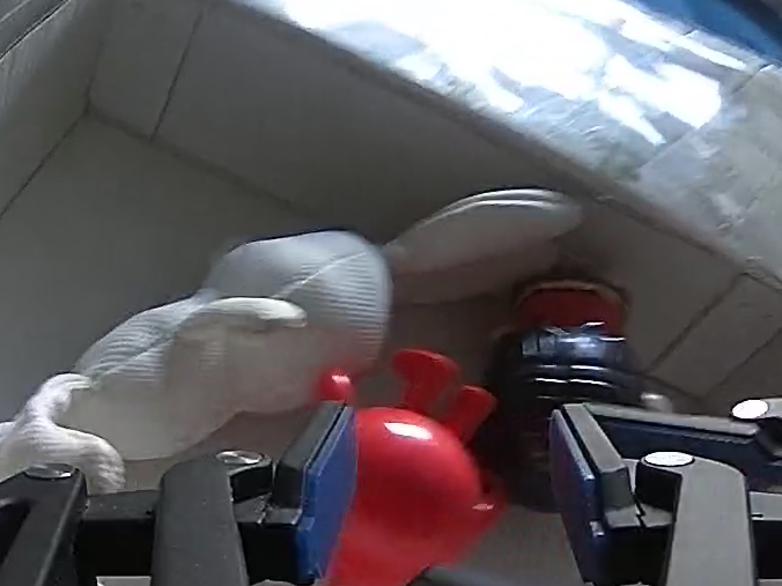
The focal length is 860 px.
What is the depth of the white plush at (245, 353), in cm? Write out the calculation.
Actual size: about 4.0 cm
Edges: (206, 283), (279, 412)
Size in pixels = sqrt((279 - 206)^2 + (412 - 283)^2) = 148 px
Distance = focal length * actual size / size in pixels = 860 * 4.0 / 148 = 23.2 cm
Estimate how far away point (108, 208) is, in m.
0.272
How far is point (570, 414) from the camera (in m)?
0.140
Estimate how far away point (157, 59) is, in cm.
27.6
